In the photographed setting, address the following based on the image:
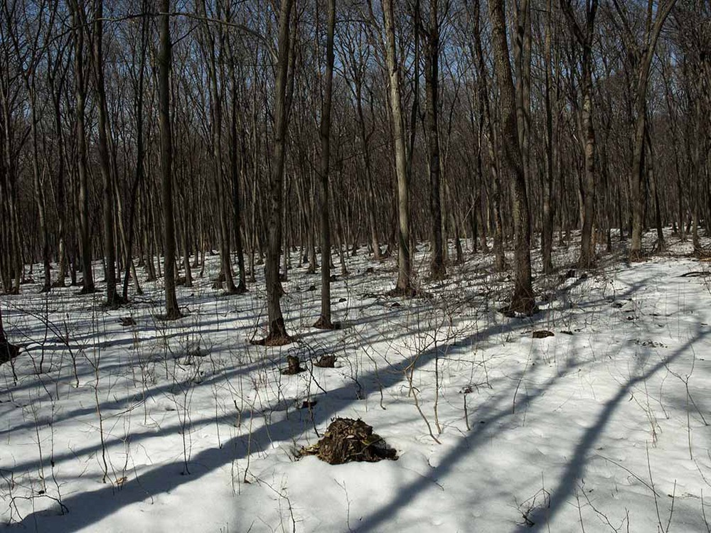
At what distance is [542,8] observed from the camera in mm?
15500

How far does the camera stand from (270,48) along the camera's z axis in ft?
20.8

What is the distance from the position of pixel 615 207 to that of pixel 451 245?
18530 millimetres

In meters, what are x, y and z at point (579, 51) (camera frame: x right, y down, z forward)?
(6.07, -5.82, 13.31)

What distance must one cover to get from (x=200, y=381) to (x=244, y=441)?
5.15 ft

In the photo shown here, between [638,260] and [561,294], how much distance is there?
15.8 feet

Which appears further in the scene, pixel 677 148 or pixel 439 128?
pixel 677 148

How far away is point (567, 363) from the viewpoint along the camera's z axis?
518 centimetres

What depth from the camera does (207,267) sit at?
70.0ft

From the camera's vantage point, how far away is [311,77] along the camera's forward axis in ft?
59.8

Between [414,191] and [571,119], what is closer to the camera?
[571,119]

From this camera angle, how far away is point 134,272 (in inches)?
517

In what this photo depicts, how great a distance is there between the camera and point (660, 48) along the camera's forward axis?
58.4 ft

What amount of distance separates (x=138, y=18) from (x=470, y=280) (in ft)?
35.6

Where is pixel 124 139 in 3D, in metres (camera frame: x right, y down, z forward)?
(-8.89, -4.87, 18.88)

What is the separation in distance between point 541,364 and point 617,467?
2142mm

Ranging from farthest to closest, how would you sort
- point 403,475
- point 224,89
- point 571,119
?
point 571,119 > point 224,89 > point 403,475

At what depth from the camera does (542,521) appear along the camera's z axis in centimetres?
263

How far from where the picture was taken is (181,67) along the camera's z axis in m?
18.9

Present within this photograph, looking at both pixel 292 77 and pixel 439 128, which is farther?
pixel 439 128

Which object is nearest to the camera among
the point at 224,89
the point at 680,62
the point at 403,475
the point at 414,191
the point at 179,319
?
the point at 403,475

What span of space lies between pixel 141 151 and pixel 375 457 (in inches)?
396

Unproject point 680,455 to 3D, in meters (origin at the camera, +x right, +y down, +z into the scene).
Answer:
(2.14, 1.24, 3.23)
